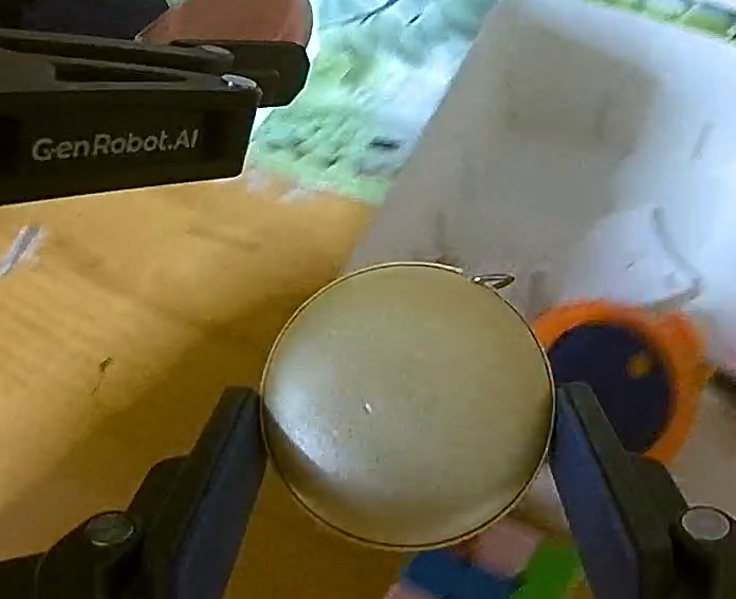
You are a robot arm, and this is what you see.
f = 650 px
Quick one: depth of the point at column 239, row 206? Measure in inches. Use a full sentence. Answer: From the viewpoint of this photo, the point at column 239, row 206 is 14.3 in away.
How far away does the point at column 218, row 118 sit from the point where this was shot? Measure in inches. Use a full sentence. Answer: From the lens, the point at column 218, row 118 is about 4.6 in away.
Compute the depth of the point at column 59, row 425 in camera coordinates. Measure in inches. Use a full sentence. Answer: From the viewpoint of this photo, the point at column 59, row 425 is 11.9 in away.
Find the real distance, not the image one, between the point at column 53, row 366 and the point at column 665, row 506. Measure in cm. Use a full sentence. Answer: The distance separating the point at column 53, row 366 and the point at column 665, row 506 is roughly 31.9 cm.
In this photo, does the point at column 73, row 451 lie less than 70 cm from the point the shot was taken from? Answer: yep
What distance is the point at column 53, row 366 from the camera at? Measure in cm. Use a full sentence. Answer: The point at column 53, row 366 has a depth from the camera of 32.1 cm.
